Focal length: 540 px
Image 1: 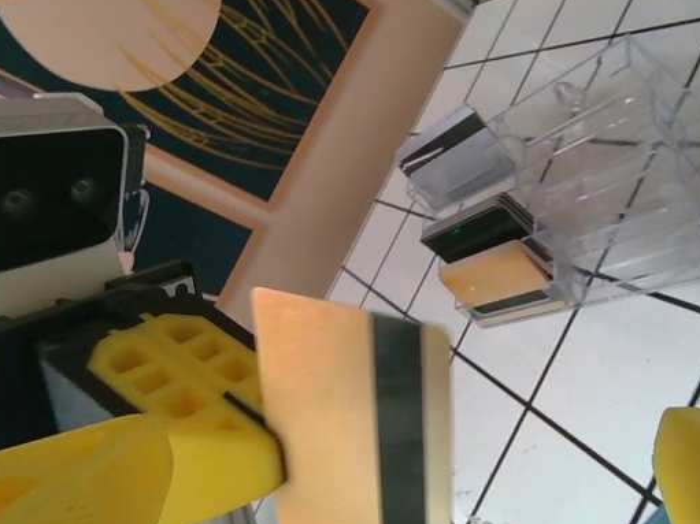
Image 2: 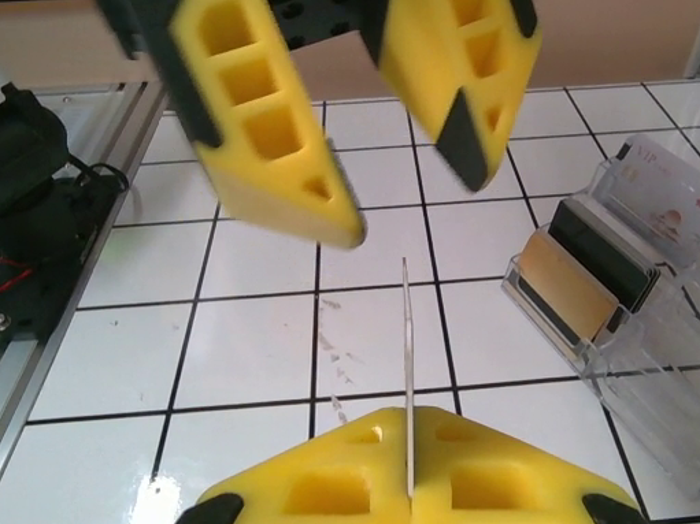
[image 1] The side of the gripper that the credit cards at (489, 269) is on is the right.
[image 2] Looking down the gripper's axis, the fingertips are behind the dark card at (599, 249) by two hundred seventy millimetres.
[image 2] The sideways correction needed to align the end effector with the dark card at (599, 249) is one hundred thirty-seven millimetres right.
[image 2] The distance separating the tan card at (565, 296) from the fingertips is three hundred twenty-two millimetres.
